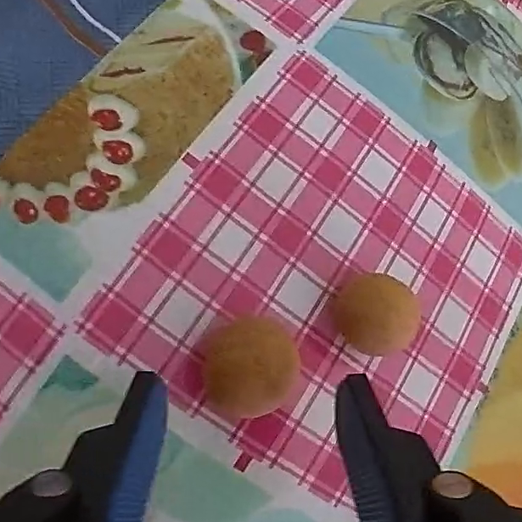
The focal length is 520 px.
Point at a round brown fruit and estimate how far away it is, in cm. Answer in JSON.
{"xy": [375, 311], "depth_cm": 14.4}
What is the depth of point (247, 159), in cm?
16.7
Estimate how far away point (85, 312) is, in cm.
14.0
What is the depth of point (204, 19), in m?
0.175
